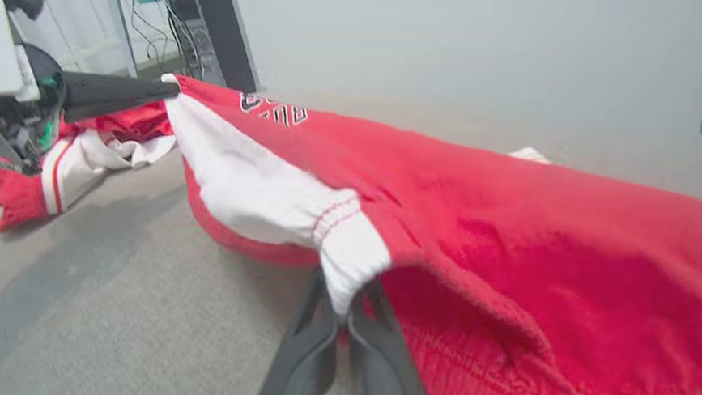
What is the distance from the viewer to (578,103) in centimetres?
62.5

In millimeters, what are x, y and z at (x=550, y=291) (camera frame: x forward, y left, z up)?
(153, -77, -37)

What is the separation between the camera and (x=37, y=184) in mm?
346

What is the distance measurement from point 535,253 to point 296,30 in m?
0.902

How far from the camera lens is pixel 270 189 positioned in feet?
0.506

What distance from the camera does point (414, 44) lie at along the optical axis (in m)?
0.762

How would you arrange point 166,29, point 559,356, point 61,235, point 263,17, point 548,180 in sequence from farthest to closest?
point 166,29 → point 263,17 → point 61,235 → point 548,180 → point 559,356

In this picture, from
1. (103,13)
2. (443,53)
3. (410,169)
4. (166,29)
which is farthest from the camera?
(103,13)

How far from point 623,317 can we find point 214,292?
19.8 centimetres

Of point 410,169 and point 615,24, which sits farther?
point 615,24

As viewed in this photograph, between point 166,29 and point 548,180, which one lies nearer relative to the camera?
point 548,180

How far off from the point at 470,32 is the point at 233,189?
2.092 feet

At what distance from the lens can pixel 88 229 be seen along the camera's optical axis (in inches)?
12.65

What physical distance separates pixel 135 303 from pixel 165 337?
43 millimetres

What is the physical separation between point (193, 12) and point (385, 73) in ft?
3.465

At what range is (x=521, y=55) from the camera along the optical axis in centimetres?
65.0

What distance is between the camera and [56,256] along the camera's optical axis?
0.298m

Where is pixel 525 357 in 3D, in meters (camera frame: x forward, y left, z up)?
(0.141, -0.063, -0.058)

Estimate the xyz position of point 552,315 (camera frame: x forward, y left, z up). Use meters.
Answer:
(0.152, -0.078, -0.046)

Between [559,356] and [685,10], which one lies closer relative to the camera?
[559,356]

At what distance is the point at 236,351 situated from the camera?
190 millimetres

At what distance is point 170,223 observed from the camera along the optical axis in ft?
1.002

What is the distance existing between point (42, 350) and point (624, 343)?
0.983 ft
